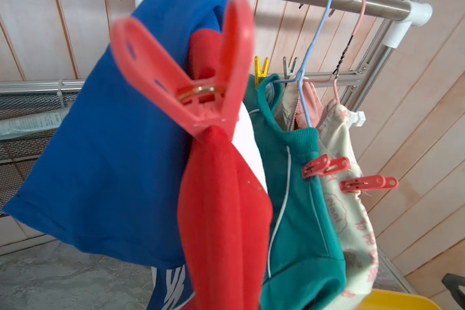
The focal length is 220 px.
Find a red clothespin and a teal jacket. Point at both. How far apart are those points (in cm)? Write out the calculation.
Red clothespin: at (321, 167), depth ~ 22.0 cm
Teal jacket: at (306, 280), depth ~ 22.2 cm
Difference in the image plane ~ 10.7 cm
Depth difference = 22.2 - 22.0 = 0.2 cm
Straight-line distance = sqrt(difference in the image plane**2 + depth difference**2) = sqrt(10.7**2 + 0.2**2) = 10.7 cm
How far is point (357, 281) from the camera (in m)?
0.22
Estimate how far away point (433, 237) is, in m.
0.62
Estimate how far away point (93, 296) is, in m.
0.48
